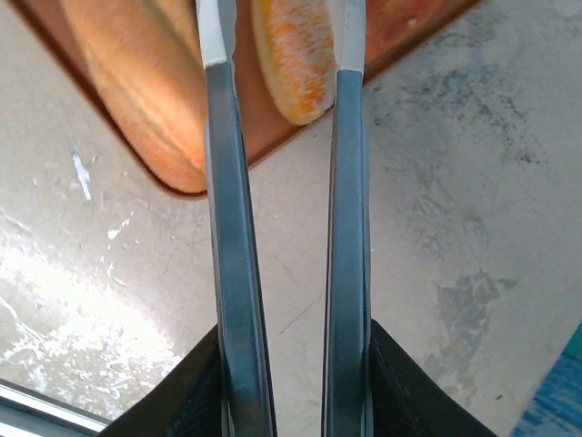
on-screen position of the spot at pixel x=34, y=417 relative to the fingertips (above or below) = below
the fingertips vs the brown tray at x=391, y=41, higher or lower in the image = lower
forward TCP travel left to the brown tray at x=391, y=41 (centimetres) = 25
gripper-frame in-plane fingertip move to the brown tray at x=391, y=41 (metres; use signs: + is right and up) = [+0.08, +0.07]
